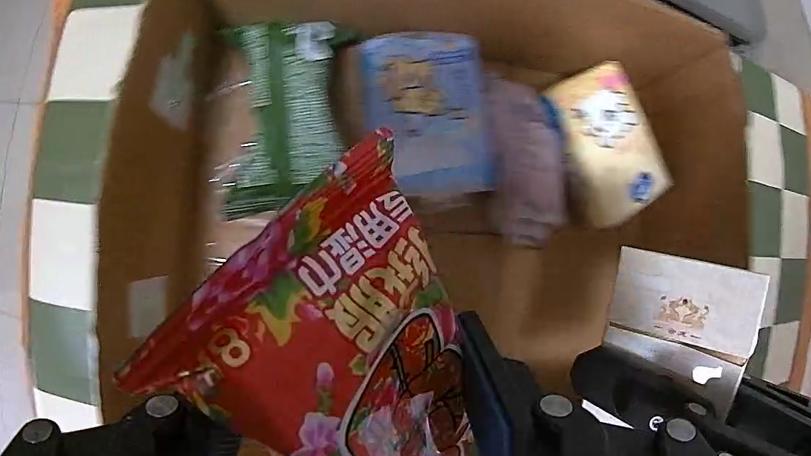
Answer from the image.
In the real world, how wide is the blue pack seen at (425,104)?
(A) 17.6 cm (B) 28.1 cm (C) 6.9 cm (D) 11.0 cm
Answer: (C) 6.9 cm
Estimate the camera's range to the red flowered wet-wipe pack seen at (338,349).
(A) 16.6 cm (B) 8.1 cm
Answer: (B) 8.1 cm
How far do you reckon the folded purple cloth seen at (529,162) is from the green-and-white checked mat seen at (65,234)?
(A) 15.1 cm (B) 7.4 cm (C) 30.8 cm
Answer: (C) 30.8 cm
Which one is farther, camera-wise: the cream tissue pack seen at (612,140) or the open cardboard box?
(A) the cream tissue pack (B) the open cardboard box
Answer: (A) the cream tissue pack
